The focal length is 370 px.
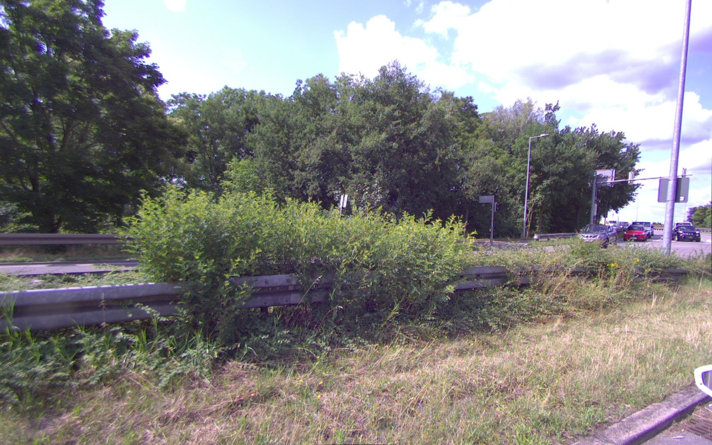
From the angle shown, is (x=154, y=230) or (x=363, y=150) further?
(x=363, y=150)

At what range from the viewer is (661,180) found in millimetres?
9317

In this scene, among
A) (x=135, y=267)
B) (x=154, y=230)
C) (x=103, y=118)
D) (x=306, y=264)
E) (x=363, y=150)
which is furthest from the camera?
(x=363, y=150)

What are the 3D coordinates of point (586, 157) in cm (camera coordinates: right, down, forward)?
(2054, -587, 3298)

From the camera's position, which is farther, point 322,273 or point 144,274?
point 322,273

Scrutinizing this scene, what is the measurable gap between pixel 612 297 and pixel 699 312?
4.24ft

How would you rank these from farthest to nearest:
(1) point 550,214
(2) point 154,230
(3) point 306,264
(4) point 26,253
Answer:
(1) point 550,214
(4) point 26,253
(3) point 306,264
(2) point 154,230

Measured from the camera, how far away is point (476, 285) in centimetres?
513

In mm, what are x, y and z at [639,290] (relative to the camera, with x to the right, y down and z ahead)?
(5330, 1194, 6918)

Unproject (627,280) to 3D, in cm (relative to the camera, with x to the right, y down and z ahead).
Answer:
(496, 98, 673)

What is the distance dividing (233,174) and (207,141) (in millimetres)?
15830

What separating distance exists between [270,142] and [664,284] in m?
23.2

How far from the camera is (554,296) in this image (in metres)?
5.71

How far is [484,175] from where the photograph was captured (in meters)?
29.4

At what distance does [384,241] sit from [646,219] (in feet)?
172

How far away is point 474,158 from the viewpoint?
29234 mm

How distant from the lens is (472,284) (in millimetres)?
5103

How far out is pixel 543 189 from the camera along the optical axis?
33254mm

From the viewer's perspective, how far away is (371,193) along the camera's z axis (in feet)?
65.7

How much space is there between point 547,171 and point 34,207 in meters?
35.1

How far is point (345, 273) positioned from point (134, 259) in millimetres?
1953

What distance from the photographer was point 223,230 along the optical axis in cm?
356
